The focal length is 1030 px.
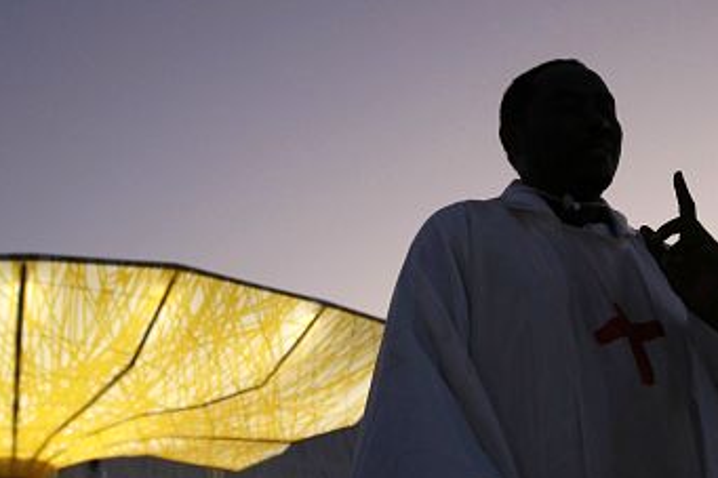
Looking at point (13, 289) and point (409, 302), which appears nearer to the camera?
point (409, 302)

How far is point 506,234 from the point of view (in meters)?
2.02

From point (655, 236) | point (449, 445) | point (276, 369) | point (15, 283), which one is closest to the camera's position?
point (449, 445)

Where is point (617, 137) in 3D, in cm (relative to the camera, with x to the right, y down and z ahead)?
(55, -21, 214)

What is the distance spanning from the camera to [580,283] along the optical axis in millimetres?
1985

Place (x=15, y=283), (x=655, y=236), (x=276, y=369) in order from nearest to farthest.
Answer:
1. (x=655, y=236)
2. (x=15, y=283)
3. (x=276, y=369)

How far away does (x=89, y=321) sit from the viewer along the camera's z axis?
54.5 feet

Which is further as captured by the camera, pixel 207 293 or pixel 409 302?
pixel 207 293

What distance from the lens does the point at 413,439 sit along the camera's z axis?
64.8 inches

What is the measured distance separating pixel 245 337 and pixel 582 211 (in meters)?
16.2

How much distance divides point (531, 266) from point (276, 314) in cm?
1602

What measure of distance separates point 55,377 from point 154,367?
5.07ft

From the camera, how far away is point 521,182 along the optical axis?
86.3 inches

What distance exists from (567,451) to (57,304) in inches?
607

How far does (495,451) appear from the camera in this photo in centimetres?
171

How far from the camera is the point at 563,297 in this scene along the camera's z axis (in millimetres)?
1917

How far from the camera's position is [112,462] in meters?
31.2

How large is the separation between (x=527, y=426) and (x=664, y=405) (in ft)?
0.95

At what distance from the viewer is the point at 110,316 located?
1658cm

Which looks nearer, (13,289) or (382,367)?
(382,367)

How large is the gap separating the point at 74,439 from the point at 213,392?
2601 mm

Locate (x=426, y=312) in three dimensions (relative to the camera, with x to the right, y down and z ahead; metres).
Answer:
(0.12, 0.13, 1.84)

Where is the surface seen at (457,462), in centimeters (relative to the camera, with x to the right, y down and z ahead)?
(16, 35, 159)
